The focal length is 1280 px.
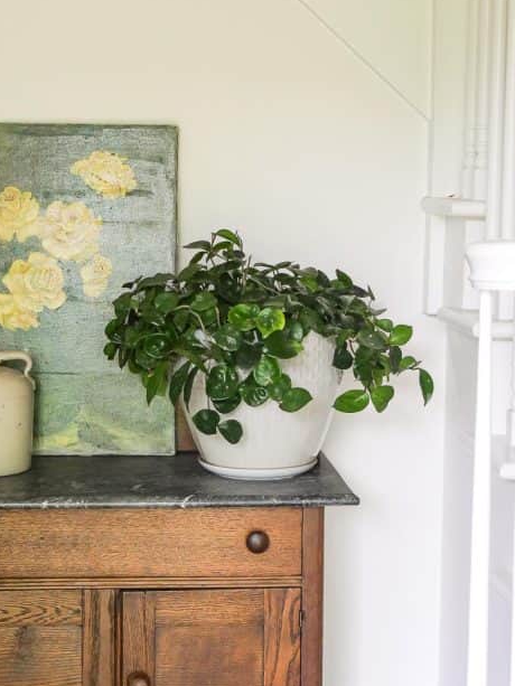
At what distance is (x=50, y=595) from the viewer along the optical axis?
2215mm

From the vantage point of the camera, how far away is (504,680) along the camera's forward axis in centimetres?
216

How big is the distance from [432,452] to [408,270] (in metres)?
0.38

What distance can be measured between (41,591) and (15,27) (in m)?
1.10

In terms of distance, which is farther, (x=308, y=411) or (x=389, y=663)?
(x=389, y=663)

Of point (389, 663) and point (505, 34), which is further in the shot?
point (389, 663)

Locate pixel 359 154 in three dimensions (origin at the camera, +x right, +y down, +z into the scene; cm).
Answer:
(21, -38, 258)

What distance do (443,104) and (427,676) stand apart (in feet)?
3.89

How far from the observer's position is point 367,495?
8.71 ft

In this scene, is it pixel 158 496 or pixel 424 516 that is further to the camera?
pixel 424 516

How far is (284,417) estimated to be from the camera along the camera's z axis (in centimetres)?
223

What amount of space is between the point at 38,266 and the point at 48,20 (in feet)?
1.59

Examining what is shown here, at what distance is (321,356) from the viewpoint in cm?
224

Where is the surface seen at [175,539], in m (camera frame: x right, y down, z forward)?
(-0.14, 0.34, 2.22)

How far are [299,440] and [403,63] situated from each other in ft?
2.68

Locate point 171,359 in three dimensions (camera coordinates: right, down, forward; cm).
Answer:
(-15, 3, 227)

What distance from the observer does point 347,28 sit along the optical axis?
8.35 feet

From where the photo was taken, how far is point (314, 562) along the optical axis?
2.22 meters

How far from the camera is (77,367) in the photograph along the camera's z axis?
8.36ft

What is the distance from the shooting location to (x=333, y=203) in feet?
8.49

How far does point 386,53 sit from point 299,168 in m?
0.29
